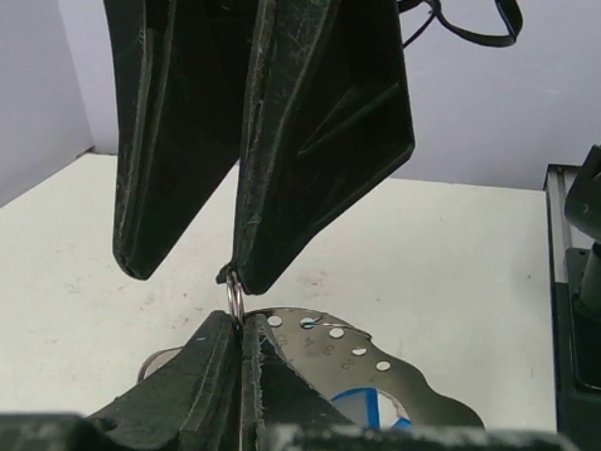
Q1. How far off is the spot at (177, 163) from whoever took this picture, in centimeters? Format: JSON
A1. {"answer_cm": 17}

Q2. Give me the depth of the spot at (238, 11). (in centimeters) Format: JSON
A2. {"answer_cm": 18}

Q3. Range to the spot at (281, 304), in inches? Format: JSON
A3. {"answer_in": 21}

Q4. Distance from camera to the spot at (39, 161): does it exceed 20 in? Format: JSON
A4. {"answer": true}

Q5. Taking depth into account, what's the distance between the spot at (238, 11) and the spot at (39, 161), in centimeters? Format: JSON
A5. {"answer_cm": 80}

